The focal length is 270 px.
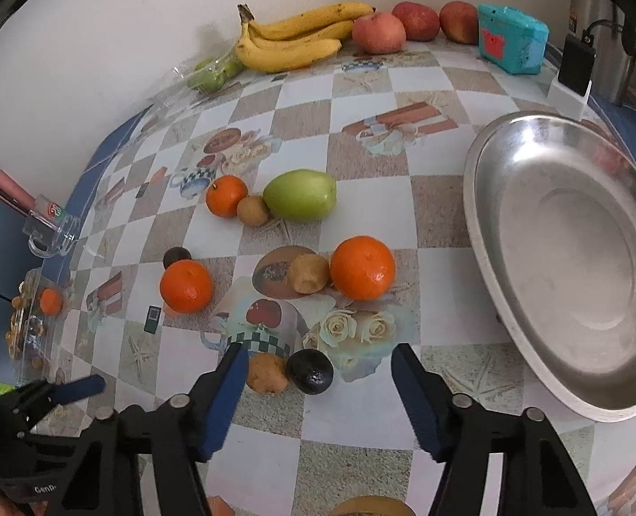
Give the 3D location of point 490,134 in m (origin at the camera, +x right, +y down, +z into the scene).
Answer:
(0.122, -0.091, 0.150)

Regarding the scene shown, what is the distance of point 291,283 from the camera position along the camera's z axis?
0.164m

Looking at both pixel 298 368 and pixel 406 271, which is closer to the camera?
pixel 298 368

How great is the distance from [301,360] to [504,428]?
0.346ft

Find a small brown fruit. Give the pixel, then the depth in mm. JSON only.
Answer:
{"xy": [267, 374], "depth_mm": 137}

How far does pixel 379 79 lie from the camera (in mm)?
255

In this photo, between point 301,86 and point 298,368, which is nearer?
point 298,368

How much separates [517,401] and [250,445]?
16.8 cm

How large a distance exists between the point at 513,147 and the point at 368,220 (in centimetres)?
13.6

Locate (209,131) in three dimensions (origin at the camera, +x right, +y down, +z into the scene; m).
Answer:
(-0.141, -0.169, 0.307)

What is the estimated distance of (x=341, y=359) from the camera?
15.1cm

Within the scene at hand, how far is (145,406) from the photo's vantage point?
0.173m

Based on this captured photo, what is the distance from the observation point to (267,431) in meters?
0.142

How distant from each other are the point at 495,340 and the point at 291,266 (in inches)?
5.20

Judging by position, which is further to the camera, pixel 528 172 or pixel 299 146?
pixel 299 146

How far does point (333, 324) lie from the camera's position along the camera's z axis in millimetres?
161

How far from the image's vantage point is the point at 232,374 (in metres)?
0.091

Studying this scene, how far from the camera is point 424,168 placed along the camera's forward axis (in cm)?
19.0
